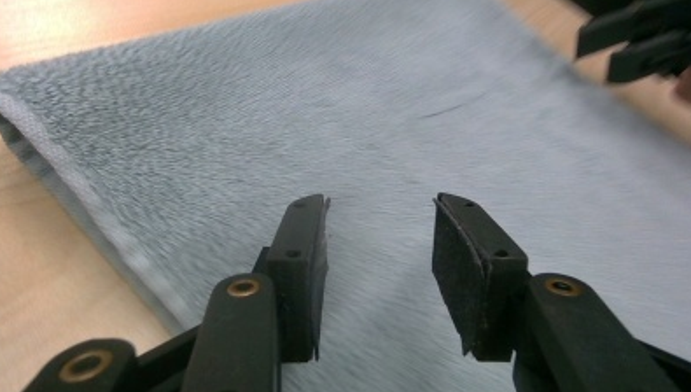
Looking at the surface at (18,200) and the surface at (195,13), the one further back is the surface at (195,13).
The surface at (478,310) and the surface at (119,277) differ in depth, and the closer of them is the surface at (478,310).
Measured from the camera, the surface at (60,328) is 10.5 cm away.
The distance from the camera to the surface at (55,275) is 11.1 cm.
